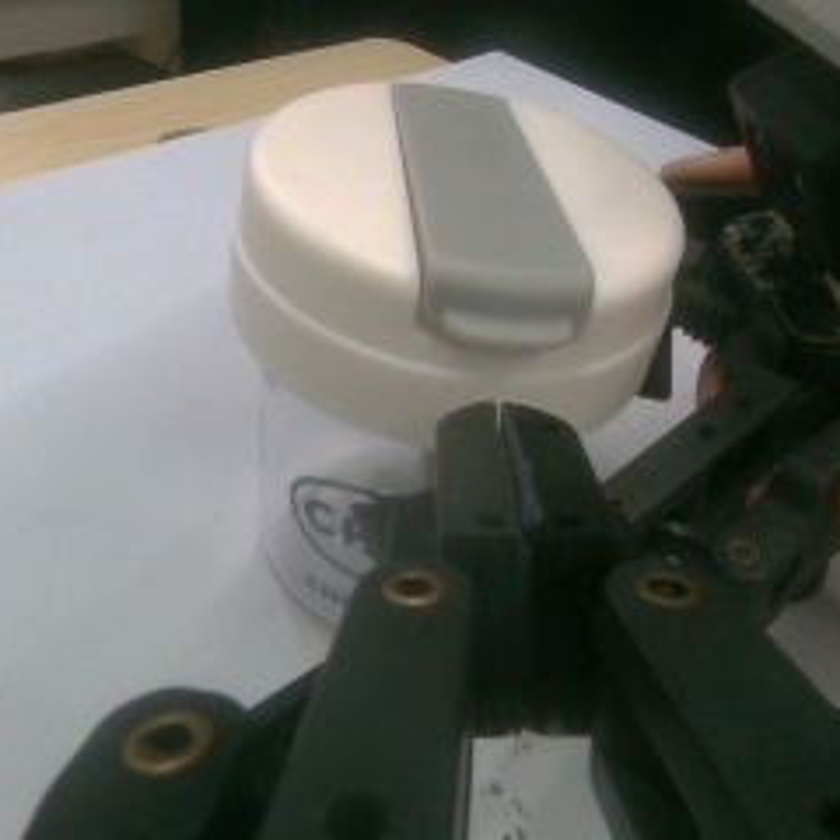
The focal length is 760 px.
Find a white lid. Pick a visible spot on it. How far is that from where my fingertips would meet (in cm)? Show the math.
Where the fingertips would meet: at (488, 470), depth: about 11.4 cm
White lid: at (463, 246), depth: about 12.0 cm
Ahead = object depth - fingertip depth = 12.0 - 11.4 = 0.6 cm
Right of the fingertips: about -0.3 cm
Down from the fingertips: about -3.5 cm
Total distance = sqrt(ahead^2 + right^2 + down^2) = sqrt(0.6^2 + (-0.3)^2 + (-3.5)^2) = 3.6 cm
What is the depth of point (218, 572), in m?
0.206
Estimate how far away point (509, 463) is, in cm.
9.1
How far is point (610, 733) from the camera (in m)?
0.076
